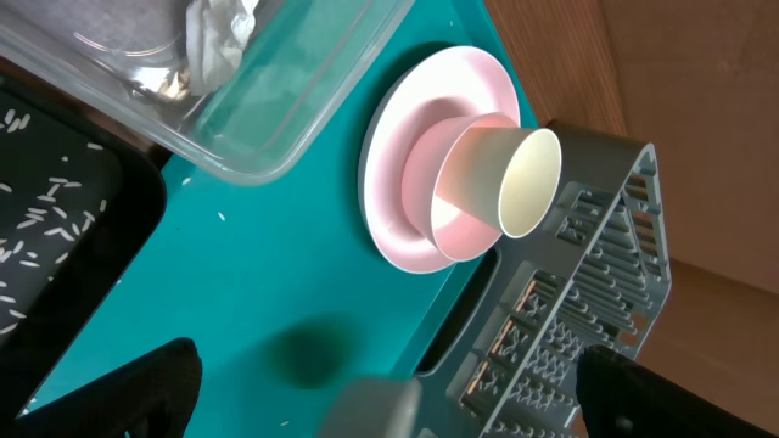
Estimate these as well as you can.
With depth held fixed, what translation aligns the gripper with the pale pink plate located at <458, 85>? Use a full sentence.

To aim the arm at the pale pink plate located at <458, 85>, jog it 5.3cm to the right and 3.0cm up.

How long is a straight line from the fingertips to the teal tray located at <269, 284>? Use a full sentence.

Distance from the claw tips to the teal tray is estimated at 19.4cm.

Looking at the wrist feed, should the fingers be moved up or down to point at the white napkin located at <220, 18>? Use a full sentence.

To point straight at the white napkin, the robot's hand shifts in its camera picture up.

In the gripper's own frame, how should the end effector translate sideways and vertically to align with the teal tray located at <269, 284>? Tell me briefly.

Move the gripper 8.2cm to the left and 8.7cm down.

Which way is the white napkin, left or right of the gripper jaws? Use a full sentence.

To reach the white napkin, the hand has to go left.

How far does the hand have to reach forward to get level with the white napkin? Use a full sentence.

The gripper's remaining advance to be level with the white napkin is 11.6cm.

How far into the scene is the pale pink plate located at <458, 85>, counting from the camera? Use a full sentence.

The camera sees the pale pink plate located at <458, 85> at a depth of 30.8cm.

